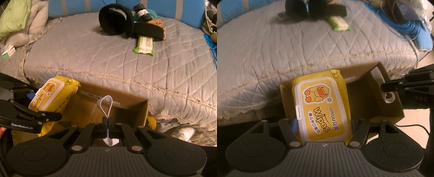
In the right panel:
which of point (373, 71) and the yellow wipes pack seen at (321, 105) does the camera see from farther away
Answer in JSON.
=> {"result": "point (373, 71)"}
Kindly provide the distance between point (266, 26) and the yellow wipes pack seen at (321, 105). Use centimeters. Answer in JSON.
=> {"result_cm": 36.1}
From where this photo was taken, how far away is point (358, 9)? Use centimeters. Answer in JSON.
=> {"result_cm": 42.3}
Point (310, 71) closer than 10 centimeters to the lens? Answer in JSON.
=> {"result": false}
